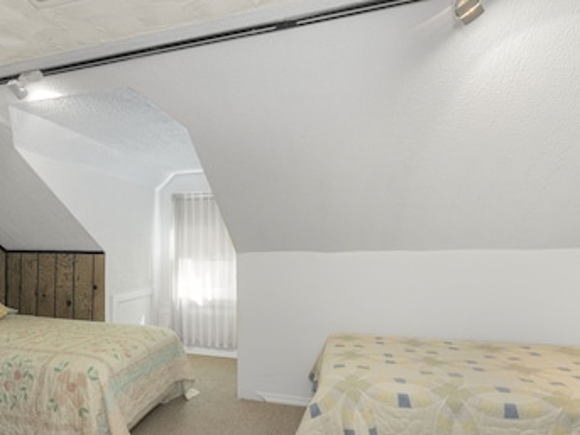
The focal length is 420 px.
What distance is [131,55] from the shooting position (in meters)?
2.07

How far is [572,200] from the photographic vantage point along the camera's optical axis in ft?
9.33

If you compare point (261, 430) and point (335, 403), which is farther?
point (261, 430)

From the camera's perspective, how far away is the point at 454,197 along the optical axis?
2.88 meters

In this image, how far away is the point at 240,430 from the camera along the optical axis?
9.03 ft

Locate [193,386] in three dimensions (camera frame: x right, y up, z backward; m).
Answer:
(-0.88, -1.53, -3.54)

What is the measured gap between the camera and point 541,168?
105 inches

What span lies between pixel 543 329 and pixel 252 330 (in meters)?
2.02

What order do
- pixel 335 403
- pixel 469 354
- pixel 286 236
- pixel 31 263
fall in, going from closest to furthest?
pixel 335 403 → pixel 469 354 → pixel 286 236 → pixel 31 263

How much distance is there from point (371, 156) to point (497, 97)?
26.0 inches

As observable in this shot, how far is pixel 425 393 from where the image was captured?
6.50 ft

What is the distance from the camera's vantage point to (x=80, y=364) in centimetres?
218

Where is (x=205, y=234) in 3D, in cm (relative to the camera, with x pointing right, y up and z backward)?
(-101, -21, -472)

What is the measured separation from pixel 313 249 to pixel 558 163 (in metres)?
1.57

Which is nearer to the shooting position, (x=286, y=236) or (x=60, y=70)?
(x=60, y=70)

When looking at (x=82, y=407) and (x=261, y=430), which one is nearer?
(x=82, y=407)

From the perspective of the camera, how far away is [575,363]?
8.48 ft

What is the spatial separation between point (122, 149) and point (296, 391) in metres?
2.64

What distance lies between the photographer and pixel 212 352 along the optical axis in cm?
463

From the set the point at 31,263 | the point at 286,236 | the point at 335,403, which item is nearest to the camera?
the point at 335,403

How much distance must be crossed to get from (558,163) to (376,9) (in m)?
1.45

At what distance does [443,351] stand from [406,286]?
638 mm

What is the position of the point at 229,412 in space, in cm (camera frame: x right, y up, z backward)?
(-48, -150, -306)
